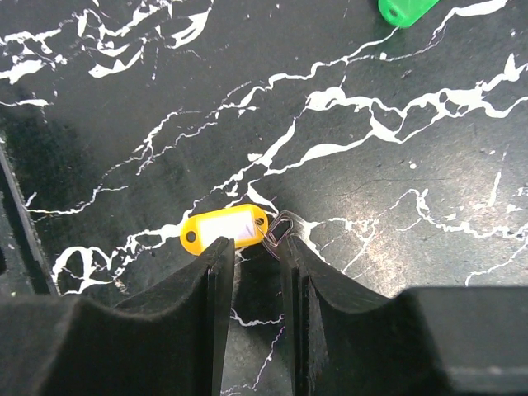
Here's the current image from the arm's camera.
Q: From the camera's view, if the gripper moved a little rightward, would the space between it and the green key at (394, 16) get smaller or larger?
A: smaller
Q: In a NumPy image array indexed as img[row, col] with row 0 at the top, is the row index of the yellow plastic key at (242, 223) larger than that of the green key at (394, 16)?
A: yes
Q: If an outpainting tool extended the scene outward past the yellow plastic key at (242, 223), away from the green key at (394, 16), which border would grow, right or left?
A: left
